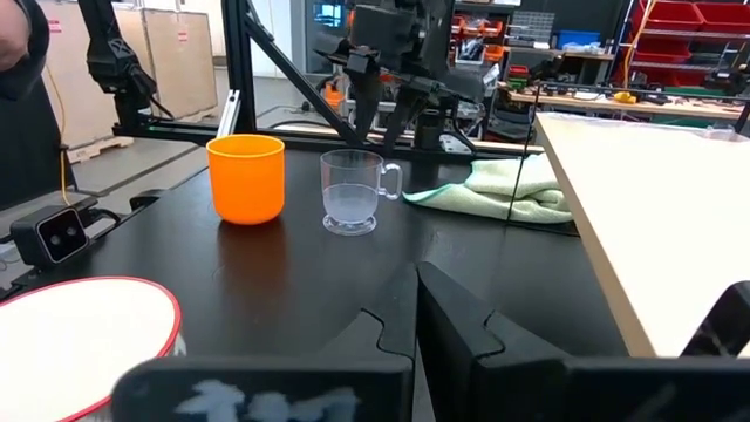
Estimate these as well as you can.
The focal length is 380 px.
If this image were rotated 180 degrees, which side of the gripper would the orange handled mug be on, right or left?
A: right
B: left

A

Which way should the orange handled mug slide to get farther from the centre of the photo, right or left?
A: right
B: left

B

